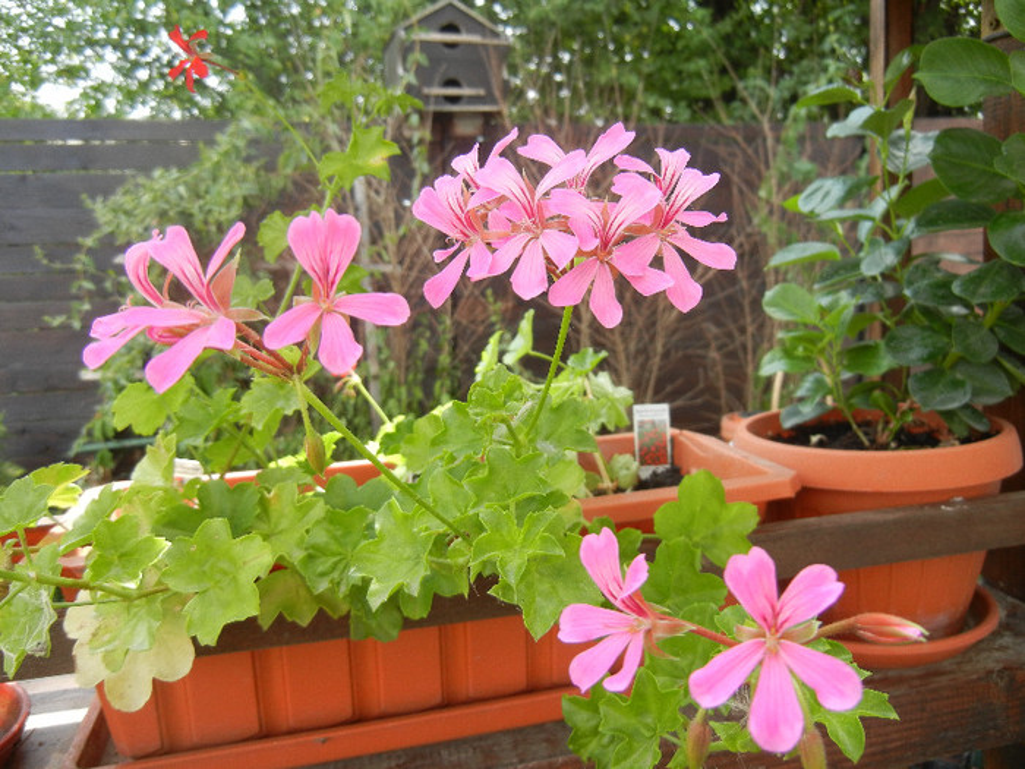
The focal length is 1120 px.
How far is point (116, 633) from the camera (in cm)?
36.5
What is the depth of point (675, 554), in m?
0.387
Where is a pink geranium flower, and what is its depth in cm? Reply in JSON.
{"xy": [778, 651], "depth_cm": 26.6}
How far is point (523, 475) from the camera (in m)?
0.368
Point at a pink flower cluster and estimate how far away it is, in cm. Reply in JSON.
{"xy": [226, 320], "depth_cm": 29.7}
